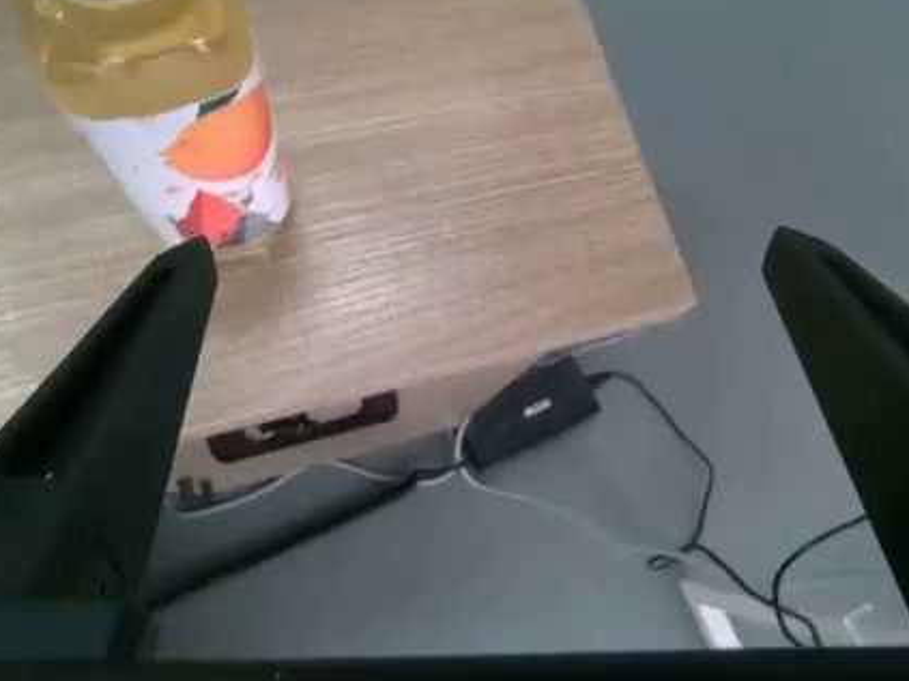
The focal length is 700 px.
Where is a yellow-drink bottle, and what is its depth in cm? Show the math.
Location: (145, 82)
Edge pixels: (51, 95), (254, 40)
Span in pixels = √((254 - 51)² + (95 - 40)²) = 210 px
Physical span ≈ 5.8 cm
Depth = focal length · physical span / span in pixels = 700 · 5.8 / 210 = 19.3 cm
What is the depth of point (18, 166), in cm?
32.0
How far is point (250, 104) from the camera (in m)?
0.220
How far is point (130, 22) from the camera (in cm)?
18.0
